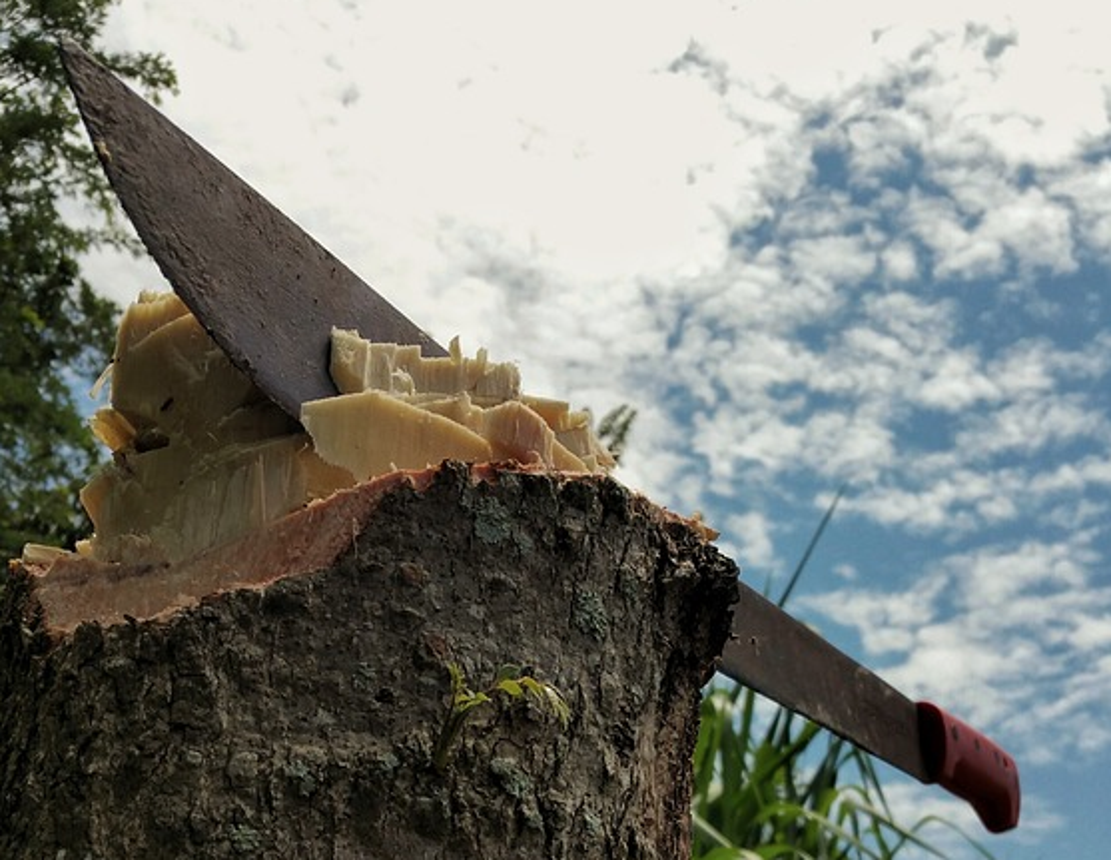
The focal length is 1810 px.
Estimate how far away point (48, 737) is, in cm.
67.1
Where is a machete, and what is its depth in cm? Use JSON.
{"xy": [294, 346], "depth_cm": 72.9}
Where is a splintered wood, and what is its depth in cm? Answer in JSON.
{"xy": [278, 461], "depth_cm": 70.9}
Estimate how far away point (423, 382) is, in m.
0.739
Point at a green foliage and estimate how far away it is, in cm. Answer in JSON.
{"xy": [495, 691], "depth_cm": 66.3}
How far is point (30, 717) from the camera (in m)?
0.688
